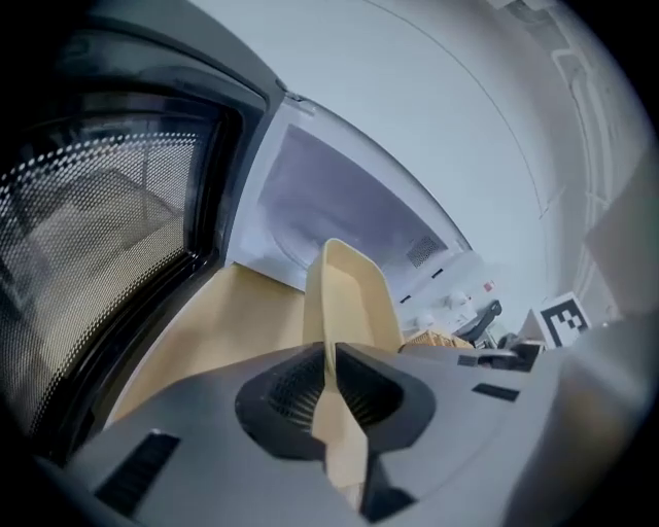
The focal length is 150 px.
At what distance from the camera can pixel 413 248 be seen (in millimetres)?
293

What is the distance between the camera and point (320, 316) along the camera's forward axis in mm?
126

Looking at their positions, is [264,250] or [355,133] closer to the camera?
[355,133]

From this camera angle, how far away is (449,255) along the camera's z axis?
22.8cm

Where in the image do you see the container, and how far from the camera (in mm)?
(351, 299), 194 mm

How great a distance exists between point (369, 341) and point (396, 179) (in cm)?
19.2

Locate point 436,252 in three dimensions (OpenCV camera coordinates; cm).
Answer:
(18.4, -2.1, 23.9)

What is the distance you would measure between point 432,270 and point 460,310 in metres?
0.105

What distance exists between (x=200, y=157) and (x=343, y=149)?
13.5 cm

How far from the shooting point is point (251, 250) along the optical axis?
0.755 feet

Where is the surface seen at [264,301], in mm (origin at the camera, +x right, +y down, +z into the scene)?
(-105, 58, 235)

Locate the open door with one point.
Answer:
[93, 256]

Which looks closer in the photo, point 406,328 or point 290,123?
point 290,123

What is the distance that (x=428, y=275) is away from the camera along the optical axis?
257 millimetres

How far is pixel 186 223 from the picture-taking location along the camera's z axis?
0.118 metres

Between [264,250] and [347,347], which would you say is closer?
[347,347]

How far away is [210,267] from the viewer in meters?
0.178

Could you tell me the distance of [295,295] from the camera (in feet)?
0.911

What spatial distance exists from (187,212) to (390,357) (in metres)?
0.200
